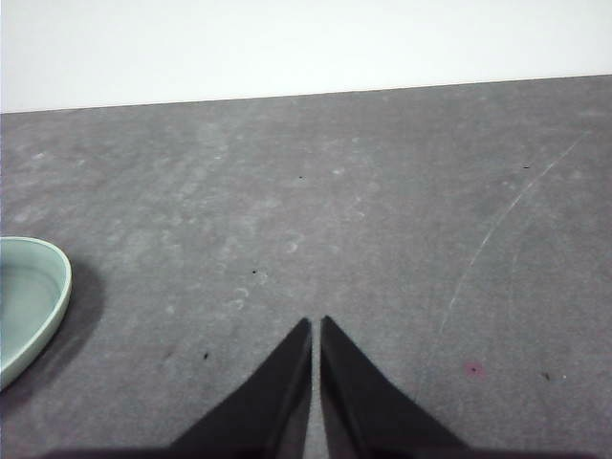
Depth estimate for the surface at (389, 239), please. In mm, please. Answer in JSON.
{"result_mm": 357}
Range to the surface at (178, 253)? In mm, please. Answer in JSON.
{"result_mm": 367}
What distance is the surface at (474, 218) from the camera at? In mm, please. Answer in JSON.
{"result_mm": 371}
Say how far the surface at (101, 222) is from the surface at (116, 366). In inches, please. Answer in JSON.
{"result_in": 8}
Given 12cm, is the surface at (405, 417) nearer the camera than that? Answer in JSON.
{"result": true}
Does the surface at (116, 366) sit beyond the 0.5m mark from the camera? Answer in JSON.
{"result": false}
